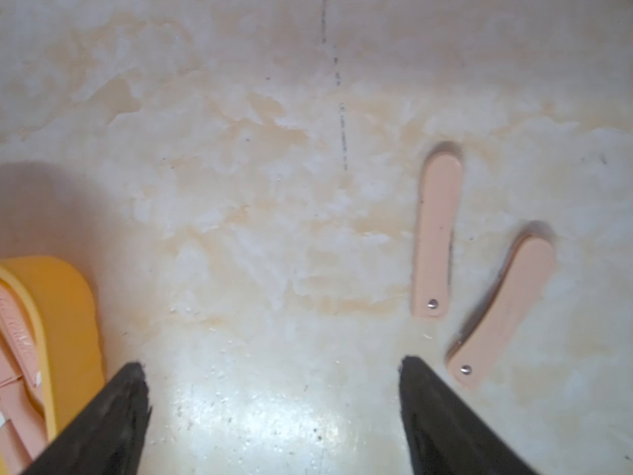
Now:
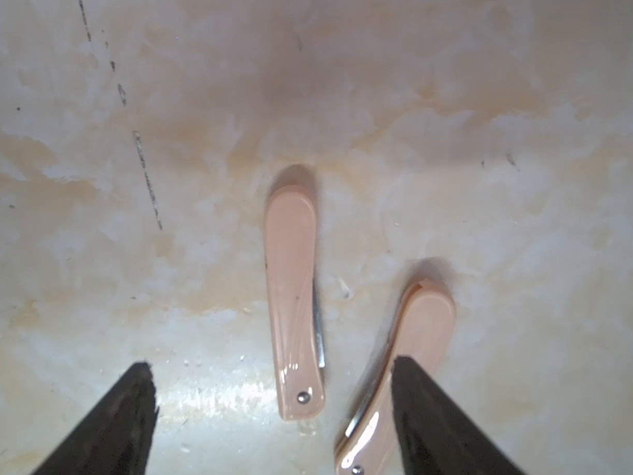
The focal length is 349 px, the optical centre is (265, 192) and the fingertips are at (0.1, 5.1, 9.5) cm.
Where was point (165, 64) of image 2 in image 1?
[370, 64]
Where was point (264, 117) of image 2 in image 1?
[431, 106]
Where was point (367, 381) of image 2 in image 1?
[478, 305]
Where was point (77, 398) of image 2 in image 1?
[261, 282]
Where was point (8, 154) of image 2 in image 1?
[254, 106]
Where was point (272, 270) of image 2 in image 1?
[423, 208]
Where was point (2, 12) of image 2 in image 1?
[271, 18]
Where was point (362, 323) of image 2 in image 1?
[480, 260]
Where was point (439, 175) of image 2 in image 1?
[550, 163]
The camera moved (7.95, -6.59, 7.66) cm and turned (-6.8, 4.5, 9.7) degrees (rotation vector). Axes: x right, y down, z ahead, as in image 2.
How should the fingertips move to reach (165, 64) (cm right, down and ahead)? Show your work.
Match in image 1: (370, 64)
Lens distortion: small
Corrected for the turn = (370, 64) rotated by (6.8, -4.5, -9.7) degrees = (318, 3)
Disparity in x = 318 - 165 = 153 px
Pixels from centre = 318 - 265 = 53 px
Depth = (focal length * move right - pixels from centre * move ahead) / disparity = (349 * 7.95 - 53 * 7.66) / 153 = (2774.55 - 405.98) / 153 = 2368.57 / 153 = 15.5 cm
Right of the camera: about -4.4 cm
Down from the camera: about -5.3 cm
Offset = (right, down, depth) - fingertips = (-4.4, -5.3, 15.5) - (0.1, 5.1, 9.5) = (-4.5, -10.4, 6.0) cm
Between the fingers? no
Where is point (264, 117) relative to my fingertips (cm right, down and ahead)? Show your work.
Match in image 1: (431, 106)
Lens distortion: small
Corrected for the turn = (431, 106) rotated by (6.8, -4.5, -9.7) degrees = (384, 39)
Disparity in x = 384 - 264 = 120 px
Pixels from centre = 384 - 265 = 119 px
Depth = (focal length * move right - pixels from centre * move ahead) / disparity = (349 * 7.95 - 119 * 7.66) / 120 = (2774.55 - 911.54) / 120 = 1863.01 / 120 = 15.5 cm
Right of the camera: about 0.0 cm
Down from the camera: about -3.1 cm
Offset = (right, down, depth) - fingertips = (0.0, -3.1, 15.5) - (0.1, 5.1, 9.5) = (-0.1, -8.2, 6.0) cm
Between the fingers? no
